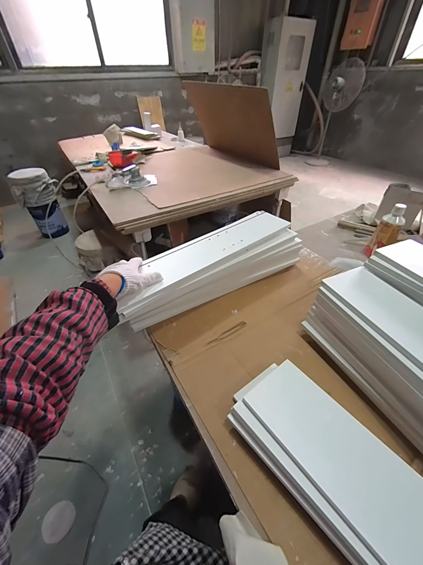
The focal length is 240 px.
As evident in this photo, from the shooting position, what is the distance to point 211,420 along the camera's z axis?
45.2 cm

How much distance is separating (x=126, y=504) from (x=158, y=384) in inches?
19.70

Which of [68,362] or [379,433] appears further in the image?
[379,433]

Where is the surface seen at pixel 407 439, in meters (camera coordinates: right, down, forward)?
(0.352, 0.283, 0.426)

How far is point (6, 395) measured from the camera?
22.5 centimetres

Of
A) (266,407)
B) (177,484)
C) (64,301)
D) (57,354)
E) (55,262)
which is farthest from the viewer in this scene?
(55,262)

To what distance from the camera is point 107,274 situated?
435mm

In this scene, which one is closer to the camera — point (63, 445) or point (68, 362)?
point (68, 362)

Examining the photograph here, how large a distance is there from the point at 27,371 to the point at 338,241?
102.9 cm

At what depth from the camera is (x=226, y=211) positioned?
2.118m

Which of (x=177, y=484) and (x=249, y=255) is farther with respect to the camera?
(x=177, y=484)

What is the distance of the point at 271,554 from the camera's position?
31.5cm

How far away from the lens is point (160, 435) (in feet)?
3.786

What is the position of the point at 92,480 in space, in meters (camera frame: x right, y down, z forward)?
(-0.526, 0.871, 1.044)

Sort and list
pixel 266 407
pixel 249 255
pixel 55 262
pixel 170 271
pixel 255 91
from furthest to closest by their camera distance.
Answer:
1. pixel 55 262
2. pixel 255 91
3. pixel 249 255
4. pixel 170 271
5. pixel 266 407

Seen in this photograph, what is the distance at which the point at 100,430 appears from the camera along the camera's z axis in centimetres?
118.2

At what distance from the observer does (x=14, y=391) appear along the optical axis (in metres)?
0.231

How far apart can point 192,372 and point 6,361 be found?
34.7cm

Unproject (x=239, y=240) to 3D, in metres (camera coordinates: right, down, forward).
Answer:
(0.080, -0.118, 0.666)

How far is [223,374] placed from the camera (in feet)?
1.720

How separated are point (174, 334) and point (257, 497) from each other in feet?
1.158

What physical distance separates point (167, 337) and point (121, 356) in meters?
1.051

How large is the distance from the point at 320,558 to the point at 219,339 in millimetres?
382
